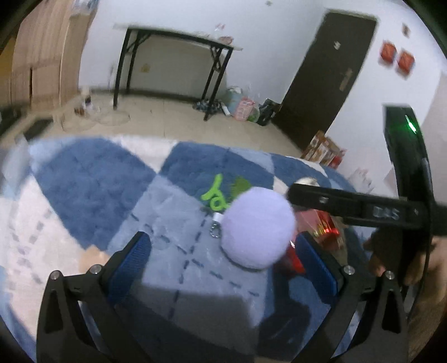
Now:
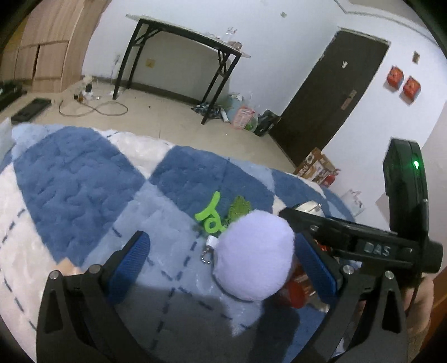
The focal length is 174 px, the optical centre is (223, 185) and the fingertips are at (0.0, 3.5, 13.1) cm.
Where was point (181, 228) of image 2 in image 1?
[190, 209]
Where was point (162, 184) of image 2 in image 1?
[171, 176]
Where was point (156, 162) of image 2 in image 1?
[163, 157]
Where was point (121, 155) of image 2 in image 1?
[132, 154]
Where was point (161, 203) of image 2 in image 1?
[171, 190]
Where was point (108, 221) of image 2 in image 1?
[127, 209]
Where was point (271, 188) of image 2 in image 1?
[271, 170]
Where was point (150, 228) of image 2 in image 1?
[164, 212]
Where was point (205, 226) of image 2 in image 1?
[211, 205]
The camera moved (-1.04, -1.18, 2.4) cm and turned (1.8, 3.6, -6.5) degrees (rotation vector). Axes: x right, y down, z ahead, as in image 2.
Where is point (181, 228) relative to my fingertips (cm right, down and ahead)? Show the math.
In image 1: (190, 209)
Lens distortion: small
Corrected for the turn = (190, 209) rotated by (-1.8, -3.6, 6.5) degrees = (175, 210)
Disparity in y = 210 − 228 = -18 px
Pixels from centre = 210 − 185 = 25 px
Depth = (focal length × move down − pixels from centre × move ahead) / disparity = (174 × (-1.18) − 25 × 2.4) / (-18) = (-205.32 − 60) / (-18) = -265.32 / (-18) = 14.7 cm
Right of the camera ≈ -3.7 cm
Down from the camera ≈ 3.8 cm
From the fingertips = (right, down, depth) − fingertips = (-3.7, 3.8, 14.7) − (0.0, 3.5, 13.1) = (-3.7, 0.3, 1.6) cm
Between the fingers? no
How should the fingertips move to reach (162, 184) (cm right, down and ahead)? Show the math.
In image 1: (171, 176)
Lens distortion: too large to triangulate
Depth ≈ 15.6 cm
Right of the camera ≈ -5.7 cm
Down from the camera ≈ 0.0 cm
From the fingertips = (right, down, depth) − fingertips = (-5.7, 0.0, 15.6) − (0.0, 3.5, 13.1) = (-5.7, -3.5, 2.5) cm
Between the fingers? no
